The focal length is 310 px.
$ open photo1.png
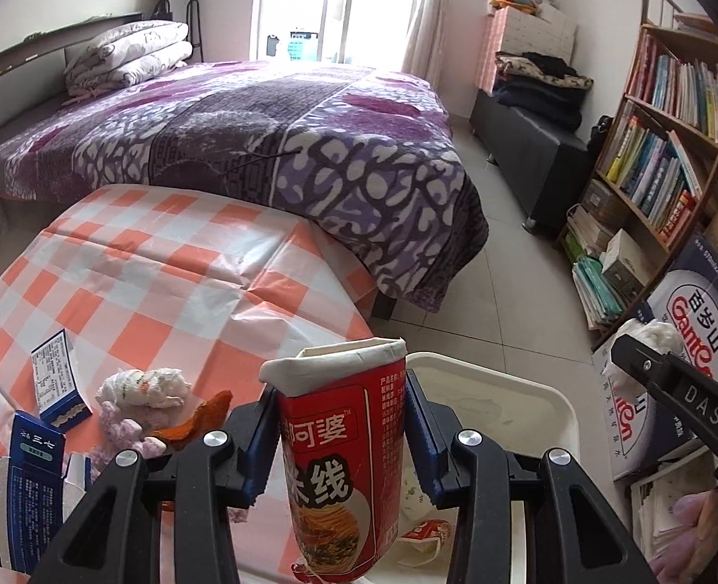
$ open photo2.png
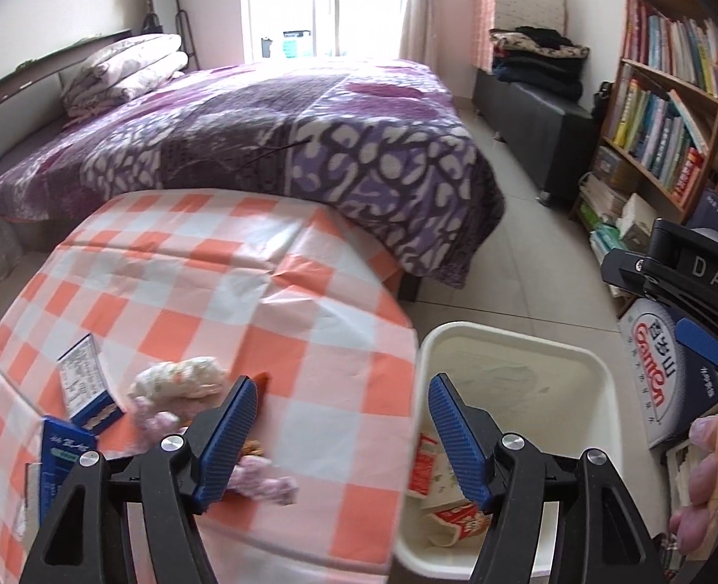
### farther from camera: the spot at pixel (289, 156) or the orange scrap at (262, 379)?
The more distant is the spot at pixel (289, 156).

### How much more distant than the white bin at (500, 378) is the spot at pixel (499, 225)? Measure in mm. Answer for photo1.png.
Close to 772 millimeters.

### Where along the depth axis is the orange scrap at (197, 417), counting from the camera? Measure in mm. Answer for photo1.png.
It's roughly 194 millimeters from the lens.

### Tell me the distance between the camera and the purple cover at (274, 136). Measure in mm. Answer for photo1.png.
Somewhere near 423 millimeters.

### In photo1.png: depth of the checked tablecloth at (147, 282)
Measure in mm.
I'd estimate 289 millimeters.

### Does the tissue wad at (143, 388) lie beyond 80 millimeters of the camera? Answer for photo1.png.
yes

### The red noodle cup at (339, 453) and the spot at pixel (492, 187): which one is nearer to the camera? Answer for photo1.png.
Should be the red noodle cup at (339, 453).

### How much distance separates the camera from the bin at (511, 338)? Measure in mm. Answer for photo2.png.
278 millimeters from the camera.

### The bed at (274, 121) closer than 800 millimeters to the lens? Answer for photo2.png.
yes

